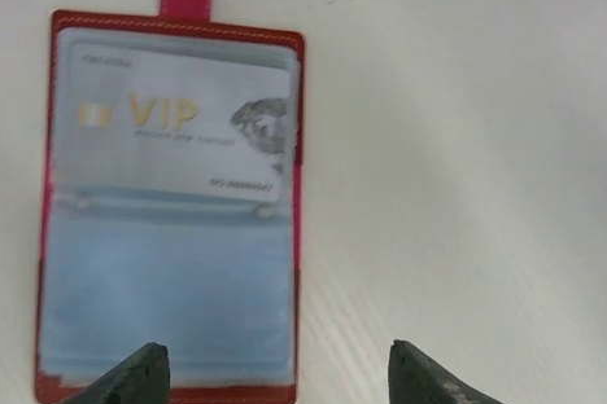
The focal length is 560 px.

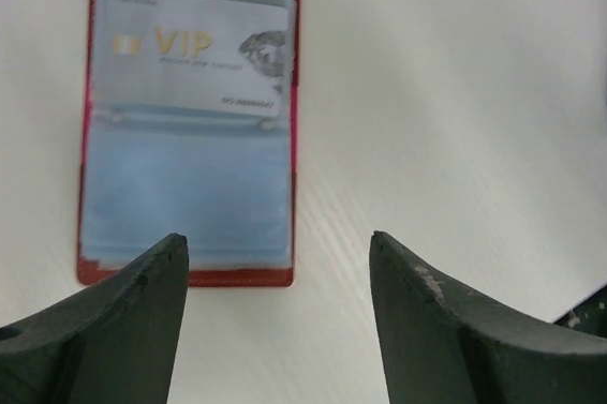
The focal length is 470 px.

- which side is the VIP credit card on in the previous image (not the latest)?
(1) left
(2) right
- (1)
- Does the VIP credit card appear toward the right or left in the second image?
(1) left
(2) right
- (1)
